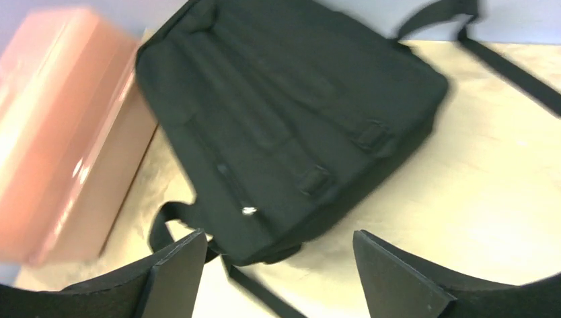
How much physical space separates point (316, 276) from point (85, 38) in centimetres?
50.7

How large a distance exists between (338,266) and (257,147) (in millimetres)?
194

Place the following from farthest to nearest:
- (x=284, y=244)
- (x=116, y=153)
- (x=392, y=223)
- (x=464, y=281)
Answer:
(x=116, y=153) → (x=392, y=223) → (x=284, y=244) → (x=464, y=281)

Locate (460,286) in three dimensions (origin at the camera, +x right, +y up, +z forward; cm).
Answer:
(4.1, -2.9, 6.5)

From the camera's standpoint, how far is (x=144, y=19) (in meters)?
0.72

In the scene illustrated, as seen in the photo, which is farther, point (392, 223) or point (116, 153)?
point (116, 153)

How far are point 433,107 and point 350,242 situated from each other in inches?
7.90

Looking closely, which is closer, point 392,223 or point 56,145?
point 392,223

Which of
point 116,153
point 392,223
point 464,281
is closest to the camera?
point 464,281

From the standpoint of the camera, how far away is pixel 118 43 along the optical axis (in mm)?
504

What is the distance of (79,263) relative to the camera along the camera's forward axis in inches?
22.86

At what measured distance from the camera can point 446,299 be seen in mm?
62

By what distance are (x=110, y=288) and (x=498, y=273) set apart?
391 millimetres

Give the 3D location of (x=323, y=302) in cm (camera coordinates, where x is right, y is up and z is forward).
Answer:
(5.6, -18.9, 37.9)

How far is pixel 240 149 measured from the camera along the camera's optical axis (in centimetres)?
34.3

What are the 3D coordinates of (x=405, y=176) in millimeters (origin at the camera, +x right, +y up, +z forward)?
(169, -24, 391)

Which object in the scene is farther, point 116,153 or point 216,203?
point 116,153

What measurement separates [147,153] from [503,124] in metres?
0.61

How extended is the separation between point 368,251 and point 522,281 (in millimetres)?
310

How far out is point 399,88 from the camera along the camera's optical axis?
0.31 meters

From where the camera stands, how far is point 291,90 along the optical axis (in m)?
0.35

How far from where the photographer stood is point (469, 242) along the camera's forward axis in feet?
1.11

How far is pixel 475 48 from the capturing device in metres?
0.41
